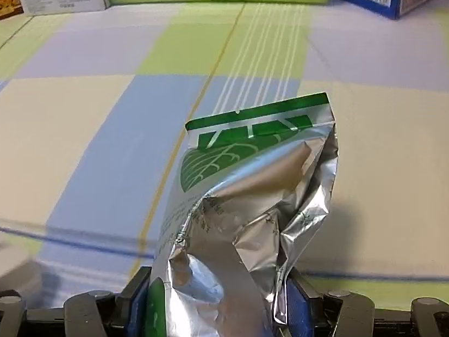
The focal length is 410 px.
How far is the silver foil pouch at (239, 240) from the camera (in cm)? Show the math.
Actual size ~ 4.5 cm
Endpoints: (162, 222), (299, 254)
Size in the image = sqrt((299 - 162)**2 + (254 - 222)**2) = 141 px
Depth = focal length * actual size / size in the image = 410 * 4.5 / 141 = 13.1 cm
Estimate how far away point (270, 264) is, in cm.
12.5
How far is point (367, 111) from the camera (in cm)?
29.1
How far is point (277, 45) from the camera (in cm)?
36.2
